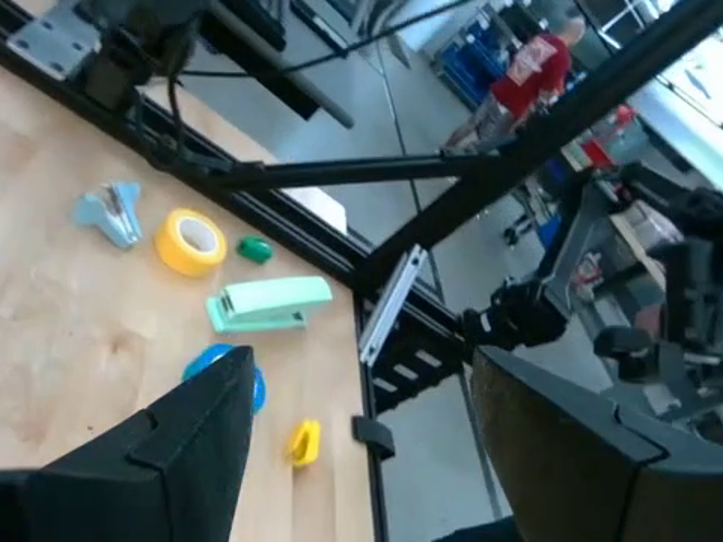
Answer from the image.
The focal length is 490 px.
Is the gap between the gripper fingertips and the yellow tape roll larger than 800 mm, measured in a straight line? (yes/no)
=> No.
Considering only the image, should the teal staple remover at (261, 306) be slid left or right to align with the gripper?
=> right
